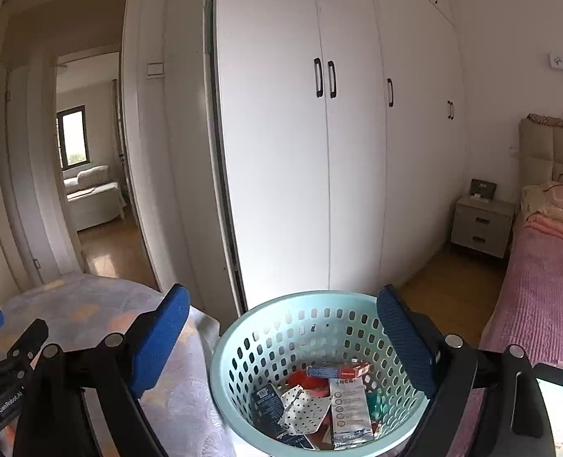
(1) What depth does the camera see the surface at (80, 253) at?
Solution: approx. 203 centimeters
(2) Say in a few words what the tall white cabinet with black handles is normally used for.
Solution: Storing clothes
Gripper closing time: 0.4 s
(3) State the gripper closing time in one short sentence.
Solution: The gripper closing time is 0.4 s.
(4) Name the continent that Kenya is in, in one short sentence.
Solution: Kenya is in Africa.
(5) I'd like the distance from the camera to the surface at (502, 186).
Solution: approx. 145 centimeters
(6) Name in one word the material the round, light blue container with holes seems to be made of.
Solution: Plastic
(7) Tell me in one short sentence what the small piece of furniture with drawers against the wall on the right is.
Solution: It is a nightstand.
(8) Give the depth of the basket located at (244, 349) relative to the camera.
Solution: approx. 32 centimeters
